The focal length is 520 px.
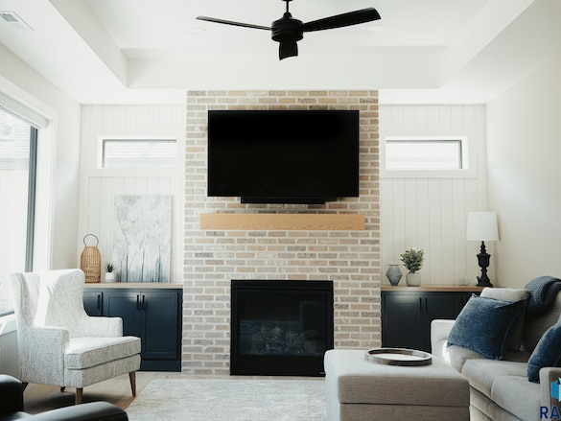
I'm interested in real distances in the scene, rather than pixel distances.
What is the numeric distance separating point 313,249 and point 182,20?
2294 mm

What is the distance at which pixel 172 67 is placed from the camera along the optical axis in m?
5.01

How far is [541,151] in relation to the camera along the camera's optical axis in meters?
4.37

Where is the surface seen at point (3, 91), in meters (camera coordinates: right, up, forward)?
(-2.11, 0.91, 3.96)

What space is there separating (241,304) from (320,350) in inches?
33.7

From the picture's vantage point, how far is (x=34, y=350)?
3.69 metres

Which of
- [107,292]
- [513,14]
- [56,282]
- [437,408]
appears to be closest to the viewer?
[437,408]

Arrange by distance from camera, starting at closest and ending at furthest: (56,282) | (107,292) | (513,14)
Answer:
(513,14) < (56,282) < (107,292)

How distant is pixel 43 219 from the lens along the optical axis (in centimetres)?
476

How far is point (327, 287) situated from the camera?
4.88m

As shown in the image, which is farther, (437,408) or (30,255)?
(30,255)

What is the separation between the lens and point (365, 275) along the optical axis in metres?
4.89

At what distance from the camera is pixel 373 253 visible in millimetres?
4915

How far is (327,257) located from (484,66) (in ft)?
7.00

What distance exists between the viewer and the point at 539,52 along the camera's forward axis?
4.02 metres

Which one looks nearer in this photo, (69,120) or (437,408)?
(437,408)

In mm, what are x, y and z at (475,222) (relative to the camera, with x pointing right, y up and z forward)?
(1864, -110, 5023)

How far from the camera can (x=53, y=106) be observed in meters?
4.78

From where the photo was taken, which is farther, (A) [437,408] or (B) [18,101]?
(B) [18,101]

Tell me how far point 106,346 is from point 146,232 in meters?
1.79

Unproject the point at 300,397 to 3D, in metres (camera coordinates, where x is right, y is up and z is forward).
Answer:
(0.16, -1.45, 4.04)

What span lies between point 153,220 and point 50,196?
1047 millimetres

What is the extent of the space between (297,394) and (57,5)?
10.7 feet
